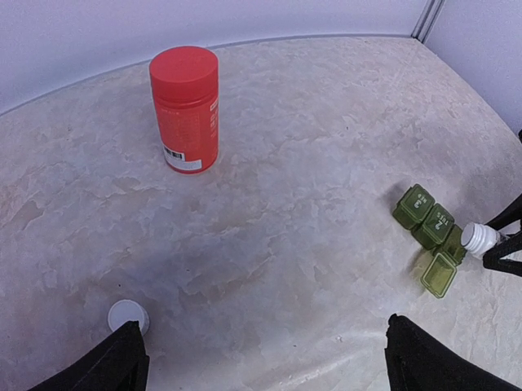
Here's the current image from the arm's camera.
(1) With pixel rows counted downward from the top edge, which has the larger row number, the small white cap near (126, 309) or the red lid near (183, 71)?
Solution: the small white cap
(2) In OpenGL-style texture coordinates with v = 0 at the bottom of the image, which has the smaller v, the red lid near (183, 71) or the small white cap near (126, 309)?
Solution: the small white cap
